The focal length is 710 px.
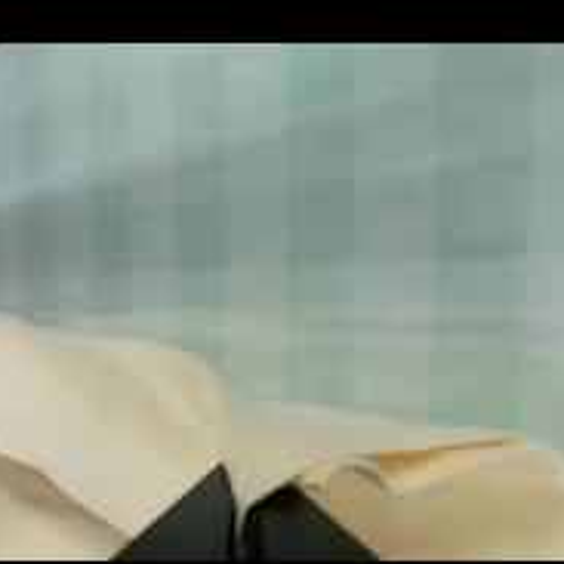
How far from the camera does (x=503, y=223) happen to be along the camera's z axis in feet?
0.947

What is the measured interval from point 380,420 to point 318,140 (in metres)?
0.134

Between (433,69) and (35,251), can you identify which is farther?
(35,251)

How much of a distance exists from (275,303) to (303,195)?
56 millimetres

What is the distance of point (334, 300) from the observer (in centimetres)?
33.9

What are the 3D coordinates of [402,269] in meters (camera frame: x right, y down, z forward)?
(0.053, -0.005, 0.317)

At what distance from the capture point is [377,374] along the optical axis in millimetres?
325

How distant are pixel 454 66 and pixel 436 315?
10.2 cm

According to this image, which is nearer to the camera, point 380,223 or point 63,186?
point 380,223

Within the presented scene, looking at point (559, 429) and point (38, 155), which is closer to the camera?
point (559, 429)

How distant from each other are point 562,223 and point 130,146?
9.89 inches

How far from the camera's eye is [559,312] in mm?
277

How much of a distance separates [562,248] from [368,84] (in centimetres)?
11.2

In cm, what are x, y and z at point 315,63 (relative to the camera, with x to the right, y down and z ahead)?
(1.5, -10.2, 34.1)

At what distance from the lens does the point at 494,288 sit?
0.292 metres

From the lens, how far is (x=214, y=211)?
0.384m

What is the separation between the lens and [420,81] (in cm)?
30.9

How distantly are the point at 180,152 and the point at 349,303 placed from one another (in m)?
0.137

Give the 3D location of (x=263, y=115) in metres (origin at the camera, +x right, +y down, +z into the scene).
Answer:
(-0.010, -0.083, 0.361)

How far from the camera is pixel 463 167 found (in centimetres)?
29.8

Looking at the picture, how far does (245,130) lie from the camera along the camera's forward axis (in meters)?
0.369
